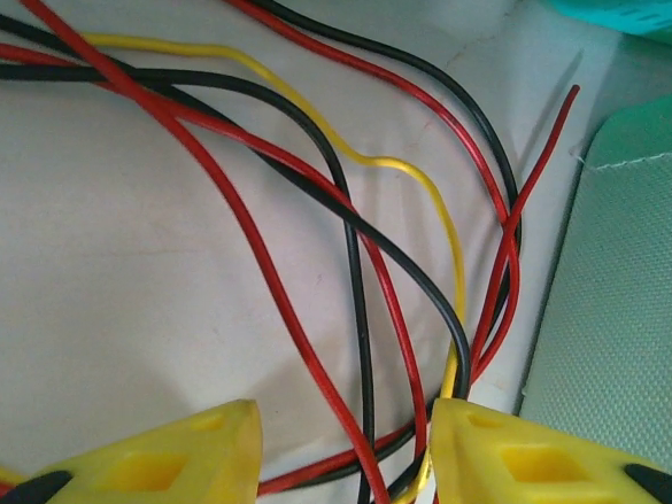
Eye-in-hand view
Figure out the depth difference between the surface at (501, 17) and the closer surface at (367, 242)
3.7 centimeters
What's the distance to the surface at (410, 489) from the camera position?
11.6 centimeters
Between the surface at (278, 447) and the surface at (445, 136), which is nearer the lens?
the surface at (278, 447)
How far into the scene is the surface at (197, 310), counting from the camera?
11.3 centimeters
Guess how far the surface at (317, 79) is from the lens.
13.2 centimeters
In the actual world, the surface at (445, 136) is how far from the surface at (278, 447)?
10.9 centimeters
Please compute the straight-line distance between the surface at (367, 242) and the surface at (197, 310).
4.9 centimeters
